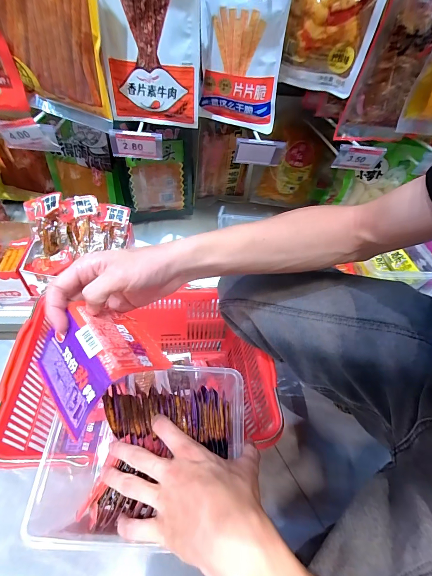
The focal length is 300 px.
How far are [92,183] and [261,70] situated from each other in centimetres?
44.1

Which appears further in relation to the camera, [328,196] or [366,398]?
[328,196]

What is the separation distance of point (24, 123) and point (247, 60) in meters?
0.35

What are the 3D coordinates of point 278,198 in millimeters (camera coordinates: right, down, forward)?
(185, -264, 867)

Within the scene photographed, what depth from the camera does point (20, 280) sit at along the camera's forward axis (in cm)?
57.4

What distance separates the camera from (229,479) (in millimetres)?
234

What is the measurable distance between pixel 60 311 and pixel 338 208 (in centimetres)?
31.2

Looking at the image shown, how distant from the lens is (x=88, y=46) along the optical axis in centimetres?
39.8

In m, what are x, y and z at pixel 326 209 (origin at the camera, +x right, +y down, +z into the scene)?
(0.127, -0.090, 0.339)

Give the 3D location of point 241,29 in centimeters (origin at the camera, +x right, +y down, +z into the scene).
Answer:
(3.6, -36.6, 41.9)

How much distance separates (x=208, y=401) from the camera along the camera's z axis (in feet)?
1.15

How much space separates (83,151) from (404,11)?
0.61 metres

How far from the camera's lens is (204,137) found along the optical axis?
75.9cm

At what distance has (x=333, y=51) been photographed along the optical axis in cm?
42.8

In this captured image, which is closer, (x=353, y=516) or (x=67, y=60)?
(x=353, y=516)

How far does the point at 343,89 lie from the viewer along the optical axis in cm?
45.5

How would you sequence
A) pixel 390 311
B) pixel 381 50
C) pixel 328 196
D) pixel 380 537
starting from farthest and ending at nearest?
pixel 328 196, pixel 381 50, pixel 390 311, pixel 380 537

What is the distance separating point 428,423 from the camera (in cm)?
31.2

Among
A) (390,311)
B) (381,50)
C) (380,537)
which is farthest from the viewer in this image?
(381,50)

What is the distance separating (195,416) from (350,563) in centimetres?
18.3

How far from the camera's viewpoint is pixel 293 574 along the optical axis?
18.1 centimetres

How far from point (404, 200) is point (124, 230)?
1.658ft

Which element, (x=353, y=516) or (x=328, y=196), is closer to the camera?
(x=353, y=516)
